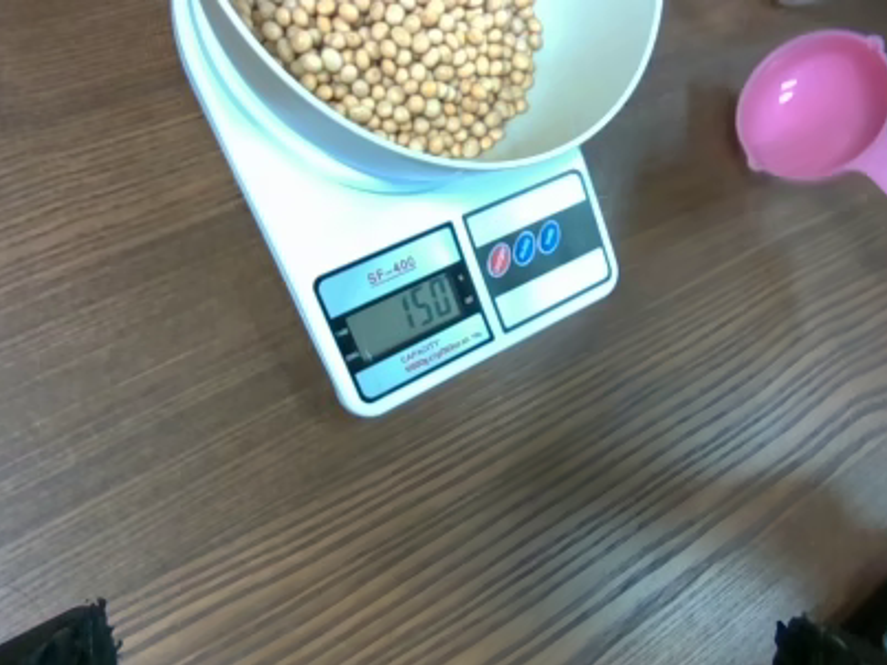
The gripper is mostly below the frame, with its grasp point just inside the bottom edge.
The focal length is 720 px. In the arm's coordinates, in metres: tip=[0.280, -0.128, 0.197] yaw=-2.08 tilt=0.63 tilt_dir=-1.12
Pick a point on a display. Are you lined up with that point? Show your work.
Display: at (414, 311)
Where the gripper would land, going straight down: (261, 501)
Error right in the picture ≈ 0.059 m
Error up in the picture ≈ 0.079 m
Picture right, in the arm's axes = (cos(yaw), sin(yaw)) = (cos(-2.08), sin(-2.08)) = (-0.487, -0.873)
Picture up, in the arm's axes = (-sin(yaw), cos(yaw)) = (0.873, -0.487)
Move = error right · picture right + error up · picture up = 0.059 · (-0.487, -0.873) + 0.079 · (0.873, -0.487) = (0.040, -0.090) m
Target = tip + move = (0.280, -0.128) + (0.040, -0.090) = (0.320, -0.218) m
Length of the move = √(0.040² + (-0.090)²) = 0.098 m
Lined up (within 0.02 m)? 0.098 ≥ 0.02, so no
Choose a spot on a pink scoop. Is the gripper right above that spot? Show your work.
Pink scoop: at (817, 108)
Where the gripper would land, going straight down: (261, 501)
Error right in the picture ≈ 0.269 m
Error up in the picture ≈ 0.199 m
Picture right, in the arm's axes = (cos(yaw), sin(yaw)) = (cos(-2.08), sin(-2.08)) = (-0.487, -0.873)
Picture up, in the arm's axes = (-sin(yaw), cos(yaw)) = (0.873, -0.487)
Move = error right · picture right + error up · picture up = 0.269 · (-0.487, -0.873) + 0.199 · (0.873, -0.487) = (0.043, -0.332) m
Target = tip + move = (0.280, -0.128) + (0.043, -0.332) = (0.323, -0.460) m
Length of the move = √(0.043² + (-0.332)²) = 0.335 m
Lined up (within 0.02 m)? 0.335 ≥ 0.02, so no
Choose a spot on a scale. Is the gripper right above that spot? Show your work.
Scale: at (434, 267)
Where the gripper would land, going straight down: (261, 501)
Error right in the picture ≈ 0.067 m
Error up in the picture ≈ 0.098 m
Picture right, in the arm's axes = (cos(yaw), sin(yaw)) = (cos(-2.08), sin(-2.08)) = (-0.487, -0.873)
Picture up, in the arm's axes = (-sin(yaw), cos(yaw)) = (0.873, -0.487)
Move = error right · picture right + error up · picture up = 0.067 · (-0.487, -0.873) + 0.098 · (0.873, -0.487) = (0.053, -0.106) m
Target = tip + move = (0.280, -0.128) + (0.053, -0.106) = (0.333, -0.234) m
Length of the move = √(0.053² + (-0.106)²) = 0.119 m
Lined up (within 0.02 m)? 0.119 ≥ 0.02, so no
